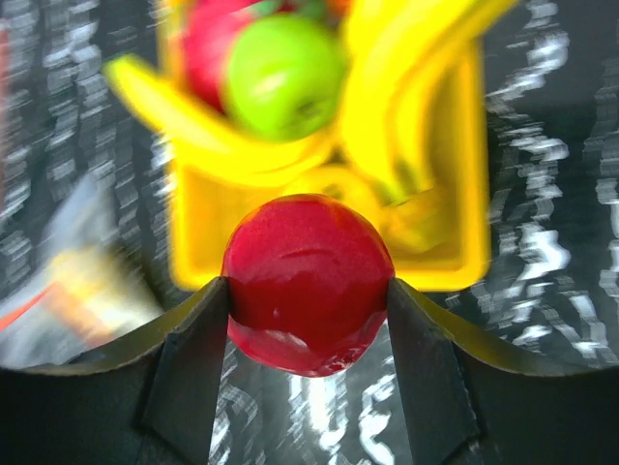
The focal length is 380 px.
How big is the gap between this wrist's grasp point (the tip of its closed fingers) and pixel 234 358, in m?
0.272

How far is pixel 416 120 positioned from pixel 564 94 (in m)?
0.120

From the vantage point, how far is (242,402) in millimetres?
385

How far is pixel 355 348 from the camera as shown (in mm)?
140

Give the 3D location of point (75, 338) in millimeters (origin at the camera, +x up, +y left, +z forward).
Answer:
(-126, 294, 464)

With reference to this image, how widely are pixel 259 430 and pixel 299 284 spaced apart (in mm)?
309

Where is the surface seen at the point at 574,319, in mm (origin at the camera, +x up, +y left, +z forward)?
(-62, -196, 281)

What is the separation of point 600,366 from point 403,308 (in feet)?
0.821

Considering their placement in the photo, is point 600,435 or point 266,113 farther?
point 266,113

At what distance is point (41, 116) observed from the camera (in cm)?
48.0

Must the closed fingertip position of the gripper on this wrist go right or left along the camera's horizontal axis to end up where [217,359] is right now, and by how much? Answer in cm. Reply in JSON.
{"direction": "left", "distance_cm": 2.9}

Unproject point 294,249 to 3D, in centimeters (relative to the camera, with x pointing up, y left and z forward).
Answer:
(-0.4, 0.7, 13.3)

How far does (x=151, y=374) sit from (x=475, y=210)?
0.735 ft

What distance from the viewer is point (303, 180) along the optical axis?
0.287 m

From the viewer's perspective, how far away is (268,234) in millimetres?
137

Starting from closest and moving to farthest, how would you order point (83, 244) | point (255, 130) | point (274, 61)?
point (274, 61) → point (255, 130) → point (83, 244)

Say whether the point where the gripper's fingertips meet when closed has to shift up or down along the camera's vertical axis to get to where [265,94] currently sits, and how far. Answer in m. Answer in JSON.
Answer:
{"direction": "up", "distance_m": 0.107}

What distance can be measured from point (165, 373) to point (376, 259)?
0.084m

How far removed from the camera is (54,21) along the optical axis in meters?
0.467

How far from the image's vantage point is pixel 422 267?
0.270 metres

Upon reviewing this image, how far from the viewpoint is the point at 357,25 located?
9.49 inches

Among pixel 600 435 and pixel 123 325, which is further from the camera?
pixel 123 325

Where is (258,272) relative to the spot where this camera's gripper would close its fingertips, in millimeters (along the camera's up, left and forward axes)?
(7, 18, -15)

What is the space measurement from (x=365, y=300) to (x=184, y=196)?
238 mm

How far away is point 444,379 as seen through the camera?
0.274ft

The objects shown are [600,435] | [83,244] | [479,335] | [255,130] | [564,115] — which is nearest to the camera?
[600,435]

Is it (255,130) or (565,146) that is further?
(565,146)
